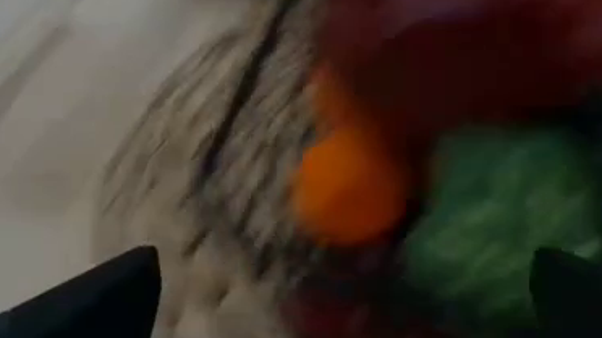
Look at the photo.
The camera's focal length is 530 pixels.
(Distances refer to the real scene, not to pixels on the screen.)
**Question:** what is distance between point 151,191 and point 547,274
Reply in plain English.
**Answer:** The actual distance between point 151,191 and point 547,274 is close to 22.1 cm.

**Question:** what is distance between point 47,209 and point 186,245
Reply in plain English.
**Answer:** The actual distance between point 47,209 and point 186,245 is close to 8.5 cm.

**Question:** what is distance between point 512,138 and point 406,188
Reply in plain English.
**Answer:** The actual distance between point 512,138 and point 406,188 is close to 5.0 cm.

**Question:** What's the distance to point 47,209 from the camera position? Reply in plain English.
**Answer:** The camera is separated from point 47,209 by 28.4 cm.

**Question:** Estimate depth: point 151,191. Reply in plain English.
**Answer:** The camera is separated from point 151,191 by 28.0 cm.

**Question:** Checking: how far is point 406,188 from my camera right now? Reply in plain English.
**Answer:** The range from the camera to point 406,188 is 18.7 cm.

